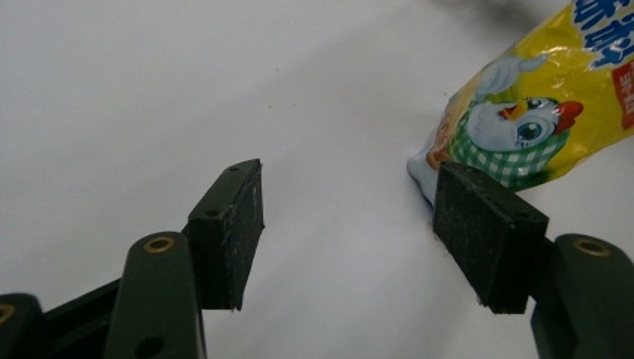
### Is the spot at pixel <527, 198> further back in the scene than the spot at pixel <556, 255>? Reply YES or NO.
YES

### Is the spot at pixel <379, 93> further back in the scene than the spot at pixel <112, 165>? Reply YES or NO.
YES

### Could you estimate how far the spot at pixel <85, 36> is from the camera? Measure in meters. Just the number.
0.216

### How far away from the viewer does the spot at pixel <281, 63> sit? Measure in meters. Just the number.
0.245

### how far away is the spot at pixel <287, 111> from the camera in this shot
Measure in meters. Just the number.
0.226

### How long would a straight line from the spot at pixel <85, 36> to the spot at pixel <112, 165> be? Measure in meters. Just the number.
0.103

